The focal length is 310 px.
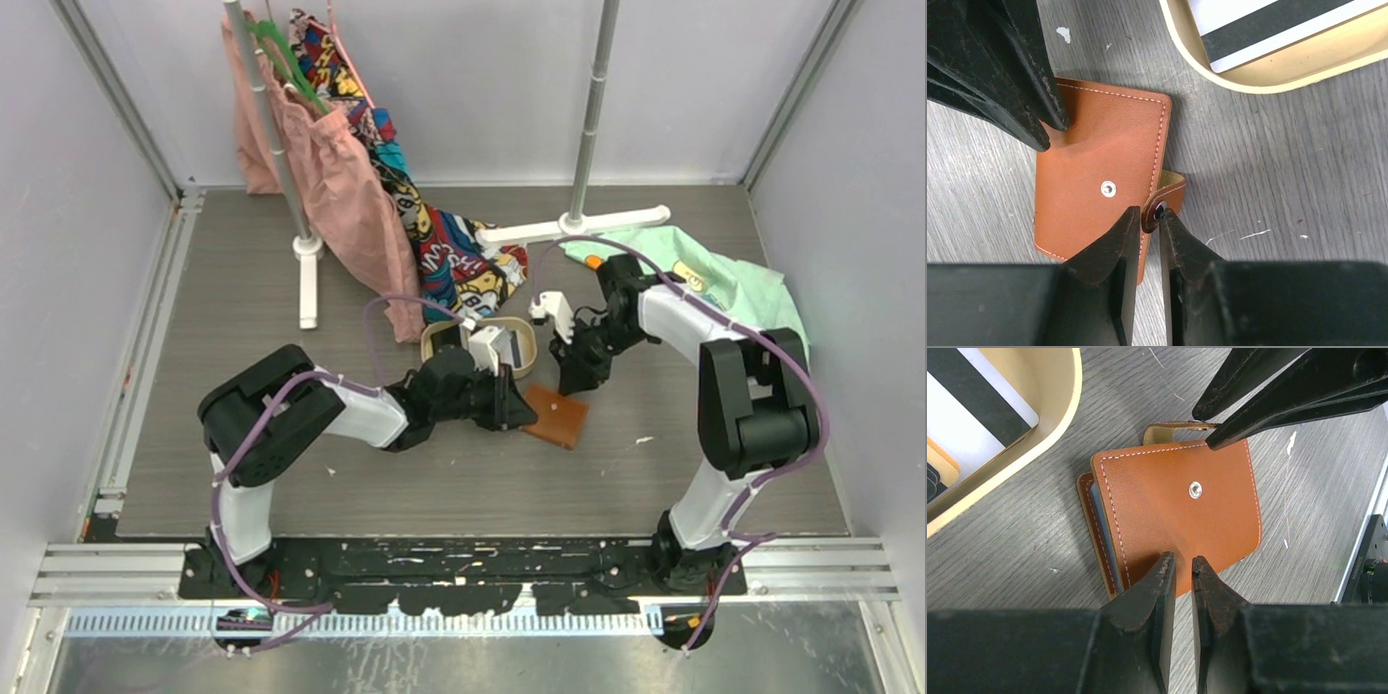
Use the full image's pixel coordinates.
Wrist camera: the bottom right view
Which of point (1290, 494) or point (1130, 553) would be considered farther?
point (1290, 494)

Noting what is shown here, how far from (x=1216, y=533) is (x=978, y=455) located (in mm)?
114

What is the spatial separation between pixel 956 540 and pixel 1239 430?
116 mm

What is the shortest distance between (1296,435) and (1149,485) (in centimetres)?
19.1

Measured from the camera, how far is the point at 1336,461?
321mm

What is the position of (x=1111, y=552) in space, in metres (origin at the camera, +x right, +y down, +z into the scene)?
(-0.021, 0.014, 0.146)

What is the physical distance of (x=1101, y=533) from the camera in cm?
14.6

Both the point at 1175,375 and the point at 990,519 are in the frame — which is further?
the point at 1175,375

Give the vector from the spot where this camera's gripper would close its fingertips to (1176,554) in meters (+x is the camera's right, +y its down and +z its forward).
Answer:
(-0.002, -0.002, 0.004)

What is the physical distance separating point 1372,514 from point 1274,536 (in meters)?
0.231

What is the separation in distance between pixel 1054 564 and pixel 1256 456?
167mm

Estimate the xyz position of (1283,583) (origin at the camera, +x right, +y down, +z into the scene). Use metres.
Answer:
(0.102, 0.051, 0.243)

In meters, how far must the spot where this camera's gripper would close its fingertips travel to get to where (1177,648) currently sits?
0.059

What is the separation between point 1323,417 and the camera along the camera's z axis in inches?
5.36

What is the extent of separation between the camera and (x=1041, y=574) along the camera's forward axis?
13.5 centimetres

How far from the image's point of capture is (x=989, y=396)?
11.5 centimetres

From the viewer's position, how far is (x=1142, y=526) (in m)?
0.140

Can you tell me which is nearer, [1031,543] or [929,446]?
[929,446]

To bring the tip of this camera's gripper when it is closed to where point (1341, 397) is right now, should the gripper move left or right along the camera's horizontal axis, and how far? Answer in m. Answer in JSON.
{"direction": "right", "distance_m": 0.059}

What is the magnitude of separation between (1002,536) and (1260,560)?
0.170 metres

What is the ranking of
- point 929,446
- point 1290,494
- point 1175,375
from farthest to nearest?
point 1290,494
point 1175,375
point 929,446

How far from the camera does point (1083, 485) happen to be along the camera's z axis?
5.73 inches

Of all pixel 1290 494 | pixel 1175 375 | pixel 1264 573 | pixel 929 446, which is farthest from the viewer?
pixel 1290 494

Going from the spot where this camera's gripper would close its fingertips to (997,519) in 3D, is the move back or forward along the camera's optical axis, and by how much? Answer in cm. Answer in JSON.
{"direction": "back", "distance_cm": 2.2}

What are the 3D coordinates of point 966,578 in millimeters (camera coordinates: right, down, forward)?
(-69, 21, 119)

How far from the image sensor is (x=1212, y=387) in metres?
0.131

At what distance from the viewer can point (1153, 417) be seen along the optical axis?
0.175m
